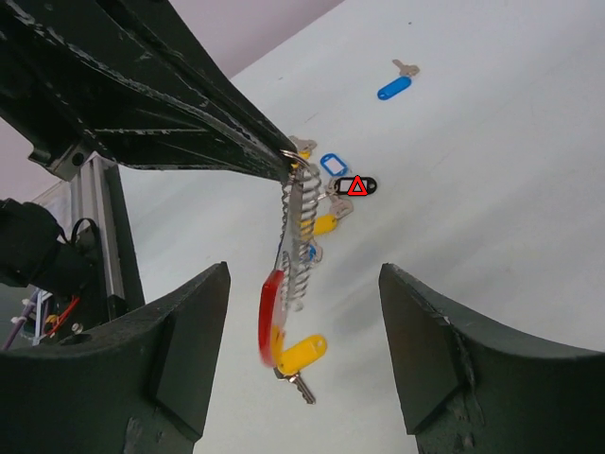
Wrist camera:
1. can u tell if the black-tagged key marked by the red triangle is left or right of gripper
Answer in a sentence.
It's right for the black-tagged key marked by the red triangle.
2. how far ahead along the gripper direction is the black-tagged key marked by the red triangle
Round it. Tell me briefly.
Around 22 centimeters forward.
